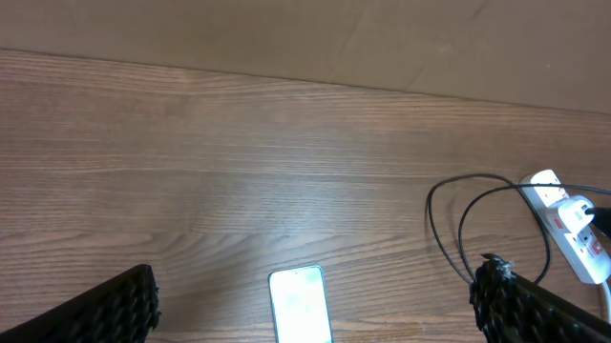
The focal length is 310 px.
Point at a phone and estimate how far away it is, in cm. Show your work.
Location: (302, 322)
Edge pixels: (273, 311), (325, 303)
Span in the image = √((325 − 273)² + (311 − 303)²) = 53 px
Real span ≈ 7.3 cm
Depth = focal length × real span / span in the image = 310 × 7.3 / 53 = 42.7 cm
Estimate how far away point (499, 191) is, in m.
0.557
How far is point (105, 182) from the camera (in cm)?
41.9
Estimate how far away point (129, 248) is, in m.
0.405
